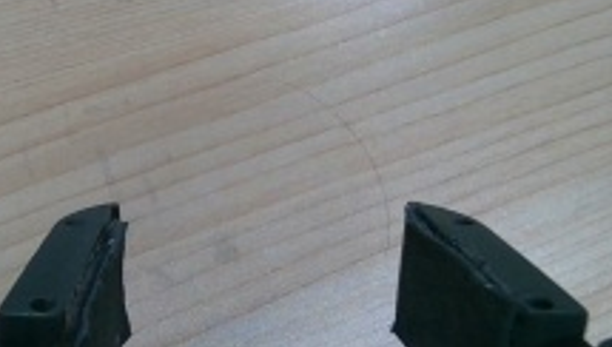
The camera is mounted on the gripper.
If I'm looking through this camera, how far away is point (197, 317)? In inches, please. 5.3
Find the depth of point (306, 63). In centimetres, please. 18.1
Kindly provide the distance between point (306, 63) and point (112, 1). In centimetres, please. 6.4
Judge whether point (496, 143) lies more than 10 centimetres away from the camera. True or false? True.
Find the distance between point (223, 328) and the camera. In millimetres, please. 135
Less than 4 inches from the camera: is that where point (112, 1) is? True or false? False.
